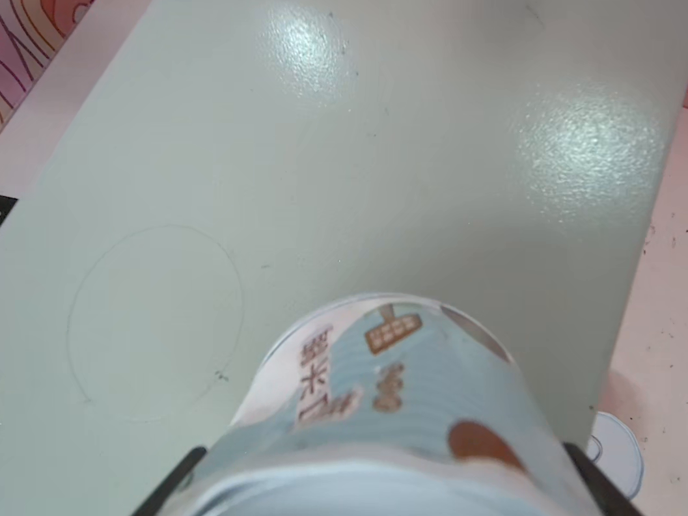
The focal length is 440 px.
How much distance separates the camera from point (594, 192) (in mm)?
141

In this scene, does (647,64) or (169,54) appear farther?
(169,54)

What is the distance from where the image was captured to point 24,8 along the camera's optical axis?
0.633 meters

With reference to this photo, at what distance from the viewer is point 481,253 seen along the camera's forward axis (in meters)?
0.143

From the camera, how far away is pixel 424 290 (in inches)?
5.65

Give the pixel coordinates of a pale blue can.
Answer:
[385, 393]

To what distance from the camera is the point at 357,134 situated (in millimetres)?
159

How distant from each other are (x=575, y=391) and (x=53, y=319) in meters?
0.173

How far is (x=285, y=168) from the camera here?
0.526 feet

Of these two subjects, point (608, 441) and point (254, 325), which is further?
point (608, 441)

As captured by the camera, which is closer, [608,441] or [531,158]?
[531,158]

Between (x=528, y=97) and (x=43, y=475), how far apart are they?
199 millimetres

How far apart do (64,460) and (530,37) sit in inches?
8.27

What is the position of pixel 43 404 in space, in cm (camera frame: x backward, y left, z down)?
(-15.4, 9.7, 4.4)

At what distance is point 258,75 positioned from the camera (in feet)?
0.560

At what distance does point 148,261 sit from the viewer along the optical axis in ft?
0.525

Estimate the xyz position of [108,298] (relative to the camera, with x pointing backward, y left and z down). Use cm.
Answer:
(-15.9, 8.1, 1.2)

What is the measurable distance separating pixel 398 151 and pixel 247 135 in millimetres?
58
